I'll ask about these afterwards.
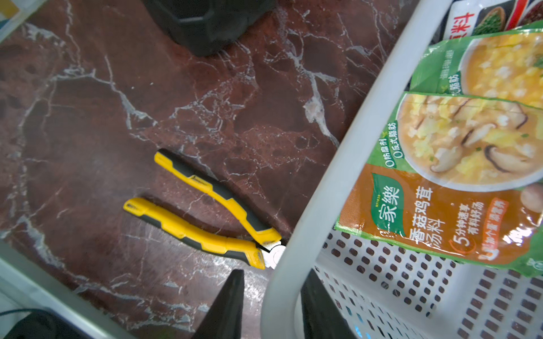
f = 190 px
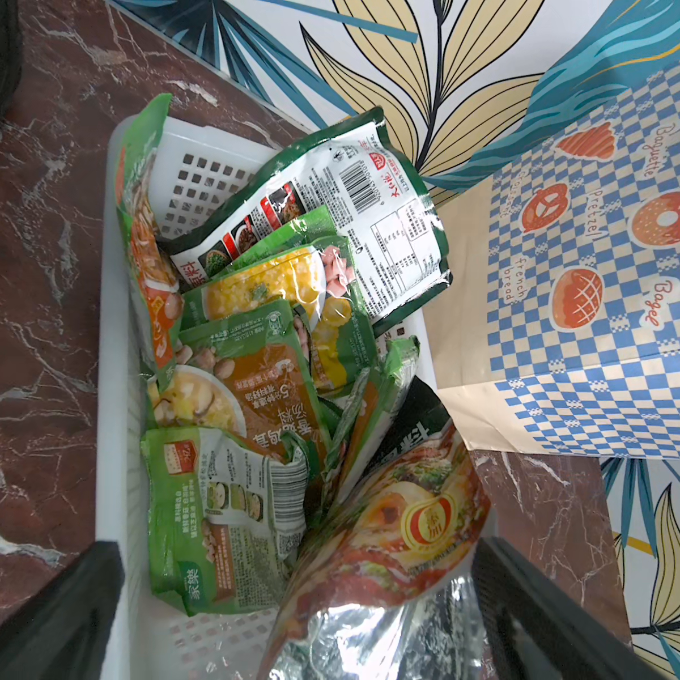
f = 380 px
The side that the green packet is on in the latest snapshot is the left.
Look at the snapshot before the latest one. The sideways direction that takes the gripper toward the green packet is right.
